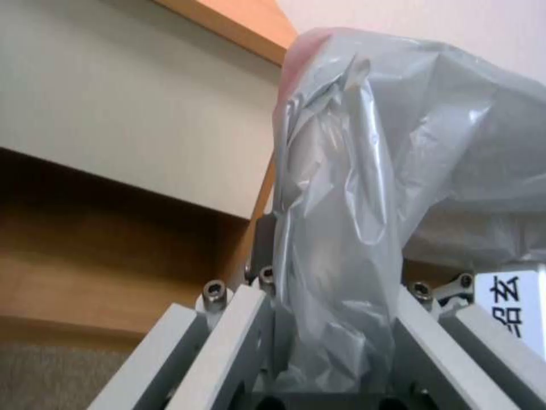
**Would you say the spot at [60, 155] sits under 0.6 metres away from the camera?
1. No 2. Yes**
2

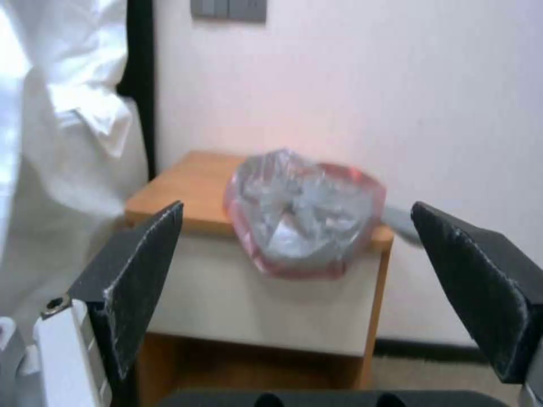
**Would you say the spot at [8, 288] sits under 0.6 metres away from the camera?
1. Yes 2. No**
1

